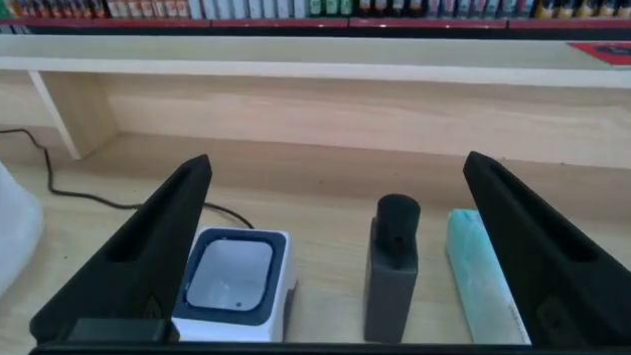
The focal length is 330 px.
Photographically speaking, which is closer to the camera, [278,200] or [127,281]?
[127,281]

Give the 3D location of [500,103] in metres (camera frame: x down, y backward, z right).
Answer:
(-0.113, -0.496, 0.280)

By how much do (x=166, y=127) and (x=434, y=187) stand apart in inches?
19.19

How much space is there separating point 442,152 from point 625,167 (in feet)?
0.913

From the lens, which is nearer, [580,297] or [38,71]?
[580,297]

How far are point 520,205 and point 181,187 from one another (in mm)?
103

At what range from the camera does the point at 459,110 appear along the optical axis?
51.1cm

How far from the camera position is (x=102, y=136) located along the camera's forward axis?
0.615m

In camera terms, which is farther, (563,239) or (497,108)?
(497,108)

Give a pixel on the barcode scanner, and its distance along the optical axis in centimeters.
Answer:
[234,284], 27.5 centimeters

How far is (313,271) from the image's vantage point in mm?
362

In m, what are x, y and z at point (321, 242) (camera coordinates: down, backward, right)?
(0.080, -0.401, 0.007)

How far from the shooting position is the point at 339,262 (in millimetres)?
373

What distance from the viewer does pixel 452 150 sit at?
1.783 ft

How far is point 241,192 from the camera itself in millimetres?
488

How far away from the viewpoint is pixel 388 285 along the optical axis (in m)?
0.246

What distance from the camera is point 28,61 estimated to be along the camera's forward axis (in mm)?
451

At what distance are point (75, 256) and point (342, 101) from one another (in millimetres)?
419
